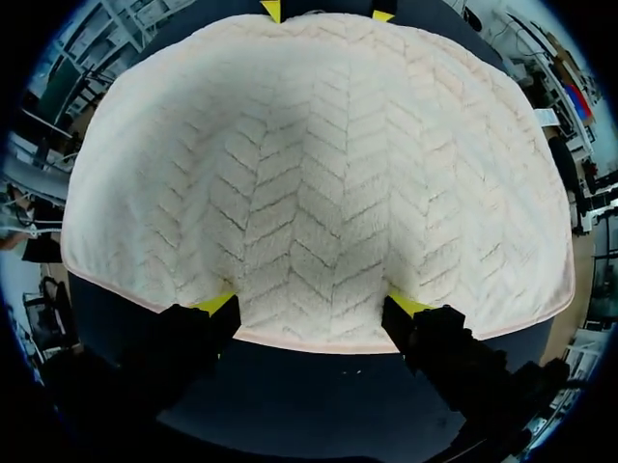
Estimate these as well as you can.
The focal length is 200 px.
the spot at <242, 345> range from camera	10.8 centimeters
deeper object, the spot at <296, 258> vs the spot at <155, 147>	the spot at <155, 147>
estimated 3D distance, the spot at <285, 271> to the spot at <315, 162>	6.5 centimeters
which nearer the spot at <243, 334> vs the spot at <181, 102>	the spot at <243, 334>
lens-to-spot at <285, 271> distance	10.9 centimeters
